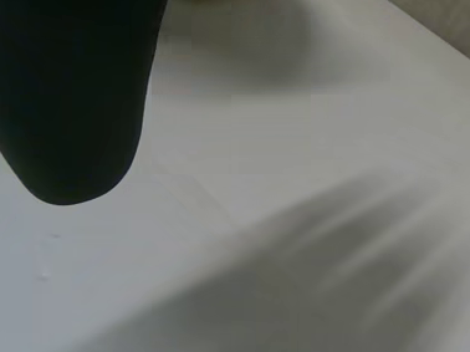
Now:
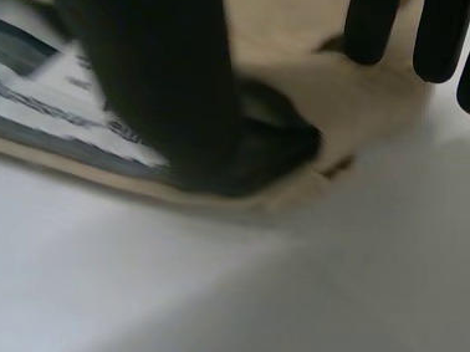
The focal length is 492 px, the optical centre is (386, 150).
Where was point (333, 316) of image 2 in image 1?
[243, 278]
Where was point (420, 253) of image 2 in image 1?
[312, 241]
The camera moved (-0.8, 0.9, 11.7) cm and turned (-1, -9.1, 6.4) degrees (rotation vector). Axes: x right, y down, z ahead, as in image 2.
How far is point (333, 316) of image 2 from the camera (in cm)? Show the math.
Same point in image 1: (243, 278)
Lens distortion: small
Corrected for the turn = (243, 278) rotated by (1, 9.1, -6.4) degrees = (339, 276)
Disparity in y = 276 - 316 = -40 px
Pixels from centre = 276 - 150 = 126 px
Depth = (focal length * move down - pixels from centre * move ahead) / disparity = (492 * 0.9 - 126 * 11.7) / (-40) = (442.8 - 1474.2) / (-40) = -1031.4 / (-40) = 25.8 cm
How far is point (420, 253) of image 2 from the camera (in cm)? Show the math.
Same point in image 1: (312, 241)
Lens distortion: small
Corrected for the turn = (312, 241) rotated by (1, 9.1, -6.4) degrees = (401, 235)
Disparity in x = 401 - 420 = -19 px
Pixels from centre = 401 - 386 = 15 px
Depth = (focal length * move right - pixels from centre * move ahead) / disparity = (492 * (-0.8) - 15 * 11.7) / (-19) = (-393.6 - 175.5) / (-19) = -569.1 / (-19) = 30.0 cm
